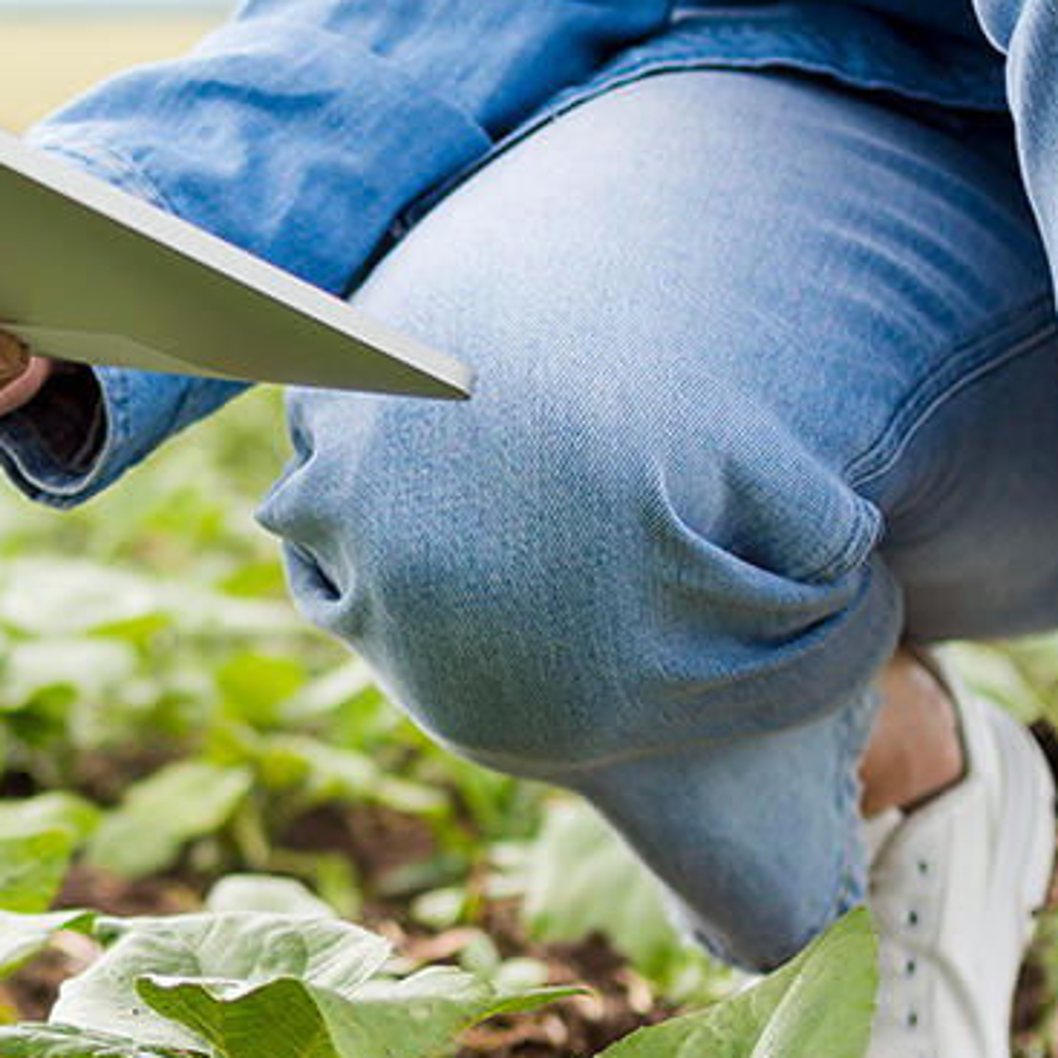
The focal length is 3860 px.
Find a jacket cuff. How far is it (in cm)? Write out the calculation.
Position in the image: (93, 396)
Edge pixels: (76, 505), (119, 151)
Size in pixels = √((119 − 76)² + (505 − 151)²) = 357 px
Physical size ≈ 8.9 cm
Depth = focal length × physical size / size in pixels = 3860 × 8.9 / 357 = 96.2 cm
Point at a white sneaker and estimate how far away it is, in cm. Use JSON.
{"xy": [947, 952], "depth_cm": 104.4}
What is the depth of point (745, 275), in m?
0.951
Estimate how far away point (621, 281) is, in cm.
93.1
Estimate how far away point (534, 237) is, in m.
0.946
